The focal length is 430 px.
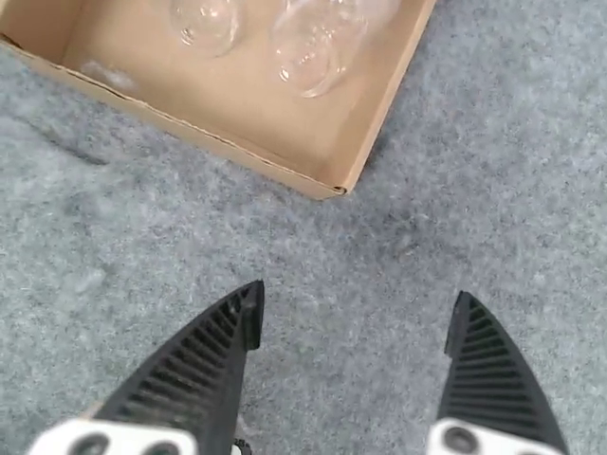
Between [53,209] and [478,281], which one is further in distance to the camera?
[478,281]

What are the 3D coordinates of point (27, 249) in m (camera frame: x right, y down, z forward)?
(-0.137, 0.010, 0.205)

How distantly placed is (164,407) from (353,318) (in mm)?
162

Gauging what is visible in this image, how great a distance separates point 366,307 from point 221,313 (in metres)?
0.136

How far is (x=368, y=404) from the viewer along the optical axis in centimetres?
24.0

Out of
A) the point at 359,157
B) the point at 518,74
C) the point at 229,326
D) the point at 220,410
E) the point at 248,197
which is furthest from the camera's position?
the point at 518,74

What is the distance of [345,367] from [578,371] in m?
0.147

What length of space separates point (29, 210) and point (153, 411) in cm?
16.7

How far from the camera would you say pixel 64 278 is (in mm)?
208

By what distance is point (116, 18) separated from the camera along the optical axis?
0.218m

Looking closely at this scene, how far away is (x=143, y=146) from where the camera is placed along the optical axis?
0.219 metres

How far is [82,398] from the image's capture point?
20.9 centimetres

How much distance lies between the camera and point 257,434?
227mm

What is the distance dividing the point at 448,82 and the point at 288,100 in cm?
9.9

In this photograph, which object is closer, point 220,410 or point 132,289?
point 220,410

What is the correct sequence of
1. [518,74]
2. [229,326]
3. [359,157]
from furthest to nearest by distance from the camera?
[518,74] → [359,157] → [229,326]

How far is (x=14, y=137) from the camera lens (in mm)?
206

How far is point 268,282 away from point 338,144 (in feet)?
0.278

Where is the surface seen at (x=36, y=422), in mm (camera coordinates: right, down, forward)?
(-132, 93, 204)

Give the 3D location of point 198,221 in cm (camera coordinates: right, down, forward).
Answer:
(-5.9, -0.4, 22.3)

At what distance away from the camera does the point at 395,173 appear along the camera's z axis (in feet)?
0.801

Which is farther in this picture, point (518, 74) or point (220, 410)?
point (518, 74)

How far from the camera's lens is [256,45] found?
0.769 ft
